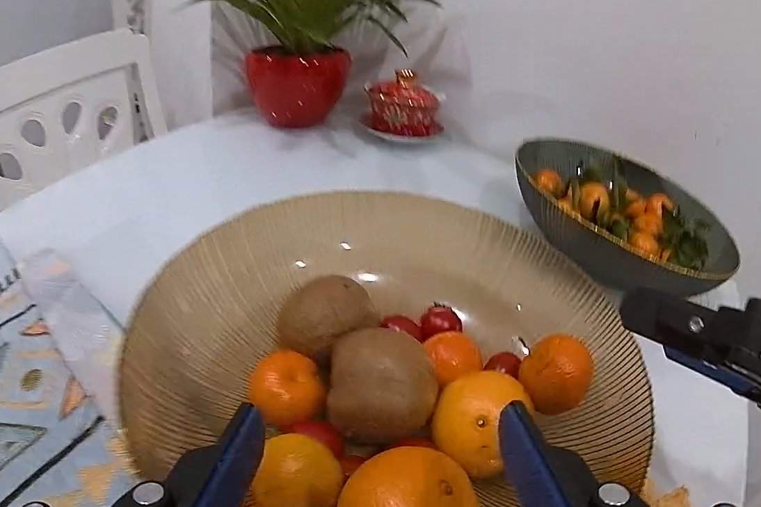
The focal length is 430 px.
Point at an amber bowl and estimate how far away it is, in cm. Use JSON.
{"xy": [202, 325], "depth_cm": 23.4}
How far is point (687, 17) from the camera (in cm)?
32.4
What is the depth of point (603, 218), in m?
0.371
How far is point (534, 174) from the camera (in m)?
0.438
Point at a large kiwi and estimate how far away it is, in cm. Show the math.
Pixel: (384, 391)
Opposite edges: (377, 443), (390, 329)
Size in pixels = √((390 − 377)² + (443 − 329)²) = 115 px
Physical size ≈ 5.9 cm
Depth = focal length × physical size ÷ size in pixels = 430 × 5.9 ÷ 115 = 22.1 cm
